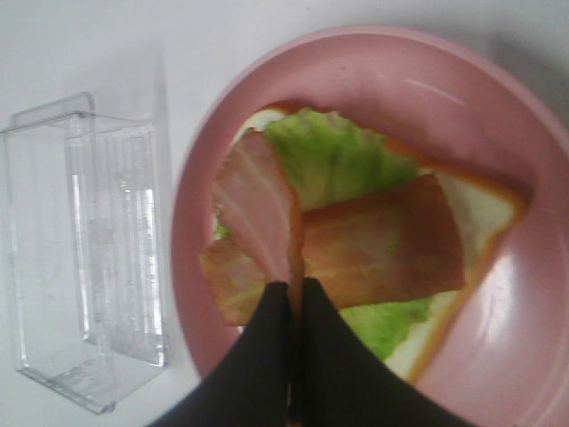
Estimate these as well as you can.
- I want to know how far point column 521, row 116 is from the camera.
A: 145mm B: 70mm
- A
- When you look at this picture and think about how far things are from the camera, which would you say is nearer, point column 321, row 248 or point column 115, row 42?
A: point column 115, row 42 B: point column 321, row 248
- B
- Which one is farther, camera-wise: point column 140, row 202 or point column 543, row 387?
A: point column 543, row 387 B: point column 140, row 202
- B
